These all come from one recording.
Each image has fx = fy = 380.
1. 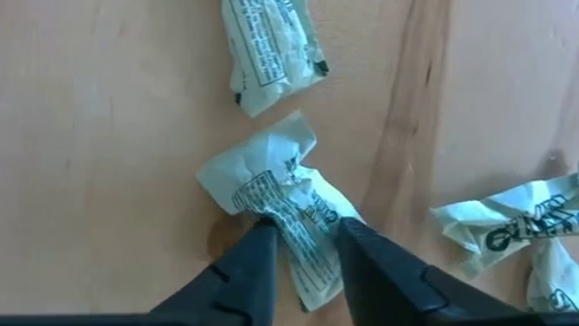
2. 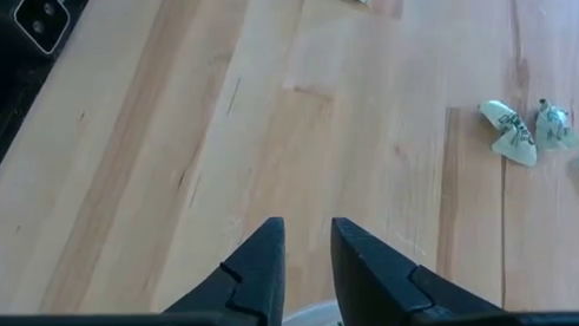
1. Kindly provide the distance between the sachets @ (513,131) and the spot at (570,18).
~153 mm
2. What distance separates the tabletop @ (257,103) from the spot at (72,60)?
~157 mm
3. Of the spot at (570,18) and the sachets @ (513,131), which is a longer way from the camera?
the spot at (570,18)
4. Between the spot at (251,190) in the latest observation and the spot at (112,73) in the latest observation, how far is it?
~152 mm
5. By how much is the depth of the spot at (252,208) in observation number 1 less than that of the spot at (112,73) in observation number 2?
208 mm
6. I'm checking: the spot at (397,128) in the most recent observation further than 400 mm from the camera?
no
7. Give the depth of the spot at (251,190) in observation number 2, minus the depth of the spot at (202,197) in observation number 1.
168 mm
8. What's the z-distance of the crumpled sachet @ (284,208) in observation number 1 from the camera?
~100 mm
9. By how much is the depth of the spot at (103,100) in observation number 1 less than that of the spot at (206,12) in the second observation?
238 mm
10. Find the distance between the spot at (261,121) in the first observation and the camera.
~105 mm
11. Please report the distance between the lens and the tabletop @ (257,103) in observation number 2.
~302 mm
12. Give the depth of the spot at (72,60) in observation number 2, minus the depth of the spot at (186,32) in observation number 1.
211 mm
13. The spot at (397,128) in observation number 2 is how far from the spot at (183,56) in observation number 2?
~182 mm
